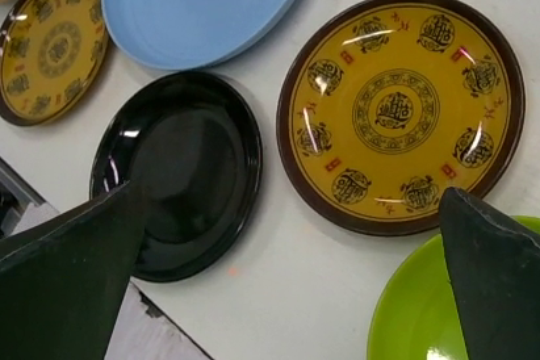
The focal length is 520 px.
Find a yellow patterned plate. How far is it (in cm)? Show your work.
Pixel: (401, 108)
Edge pixels: (293, 183), (507, 41)
Size in the image = √((507 − 293)² + (183 − 41)²) = 257 px
True size ≈ 15.1 cm
Depth = focal length × true size / size in the image = 520 × 15.1 / 257 = 30.6 cm
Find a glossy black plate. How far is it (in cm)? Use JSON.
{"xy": [183, 138], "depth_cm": 38.1}
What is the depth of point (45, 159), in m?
0.451
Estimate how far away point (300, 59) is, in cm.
34.4
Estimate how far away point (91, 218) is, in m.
0.115
